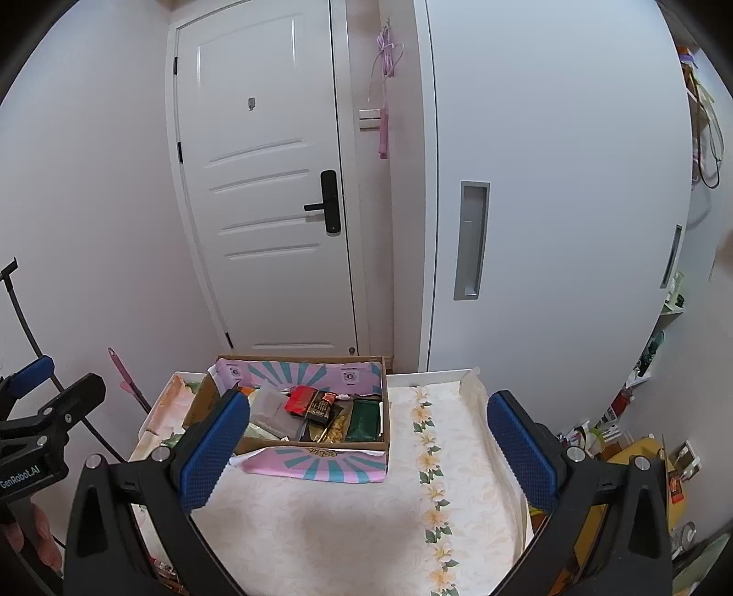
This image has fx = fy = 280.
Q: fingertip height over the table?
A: about 31.3cm
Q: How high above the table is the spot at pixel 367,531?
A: about 0.0cm
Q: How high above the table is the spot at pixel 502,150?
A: about 42.5cm
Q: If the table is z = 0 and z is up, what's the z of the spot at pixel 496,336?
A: about 8.3cm
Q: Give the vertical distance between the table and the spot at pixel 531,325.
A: about 10.4cm
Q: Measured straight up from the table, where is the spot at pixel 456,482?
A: about 0.0cm
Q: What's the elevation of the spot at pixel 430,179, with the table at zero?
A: about 37.3cm
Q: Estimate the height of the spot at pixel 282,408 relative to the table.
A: about 6.9cm
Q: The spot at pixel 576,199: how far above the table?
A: about 36.6cm
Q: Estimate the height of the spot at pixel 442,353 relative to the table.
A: about 5.3cm
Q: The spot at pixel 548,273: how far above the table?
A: about 21.9cm
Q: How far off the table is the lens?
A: about 41.4cm
